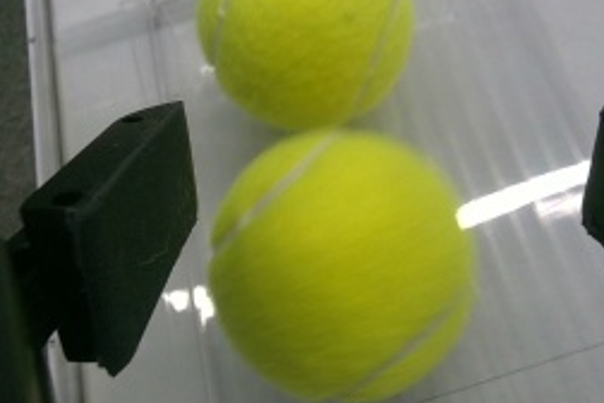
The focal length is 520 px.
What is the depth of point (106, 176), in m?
0.077
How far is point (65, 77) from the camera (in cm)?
21.0
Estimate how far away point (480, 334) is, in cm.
16.3
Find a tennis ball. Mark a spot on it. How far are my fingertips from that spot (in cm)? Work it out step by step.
Where the fingertips would meet: pixel (379, 157), depth: about 10.8 cm
Tennis ball: pixel (341, 267), depth: about 11.6 cm
Ahead = object depth - fingertip depth = 11.6 - 10.8 = 0.8 cm
Right of the fingertips: about -0.8 cm
Down from the fingertips: about 2.4 cm
Straight-line distance = sqrt(ahead^2 + right^2 + down^2) = sqrt(0.8^2 + (-0.8)^2 + 2.4^2) = 2.7 cm
